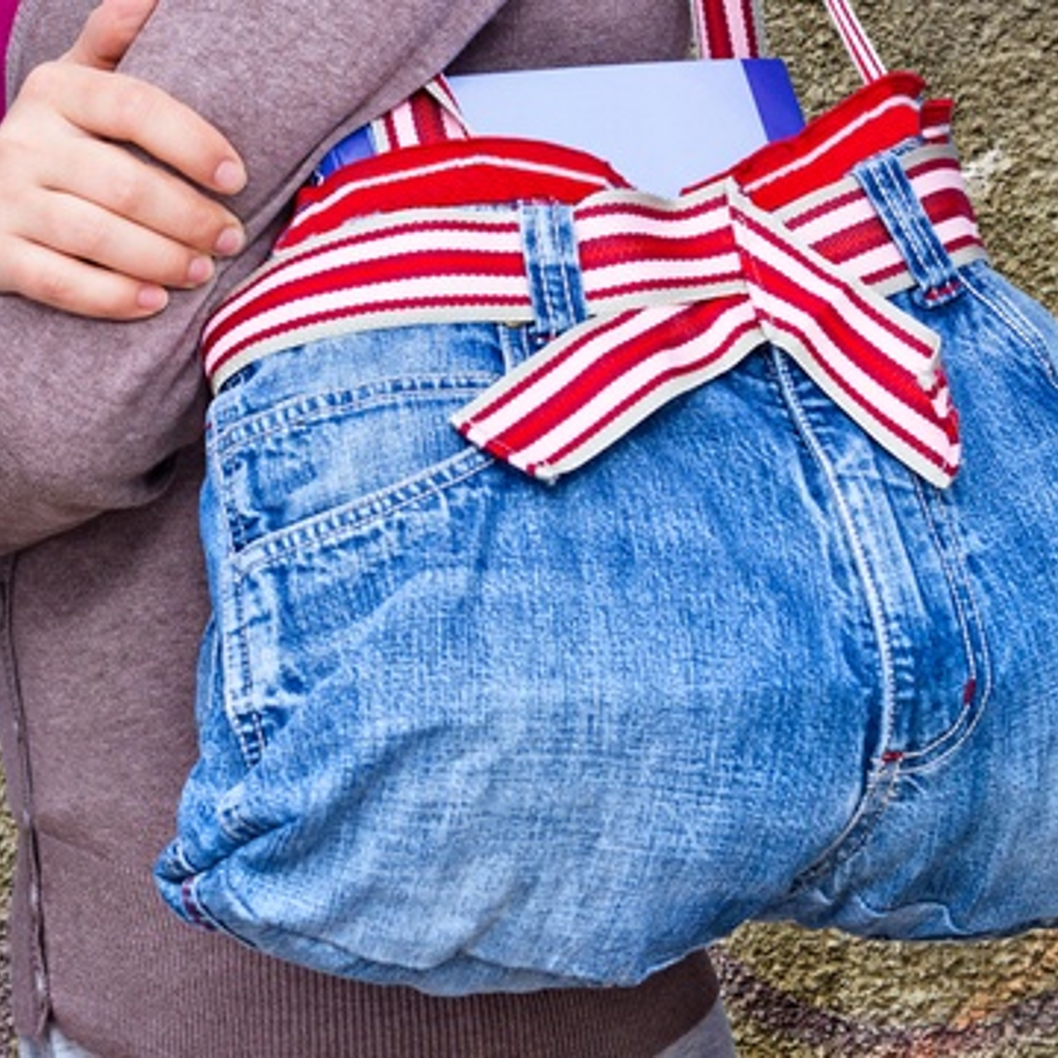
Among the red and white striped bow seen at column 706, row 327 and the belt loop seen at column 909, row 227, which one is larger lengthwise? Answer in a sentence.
The red and white striped bow is bigger in reality.

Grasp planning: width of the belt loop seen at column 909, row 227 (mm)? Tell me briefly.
Around 15 mm across.

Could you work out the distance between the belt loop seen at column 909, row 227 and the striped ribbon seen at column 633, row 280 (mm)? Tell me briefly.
Straight line: 114 mm.

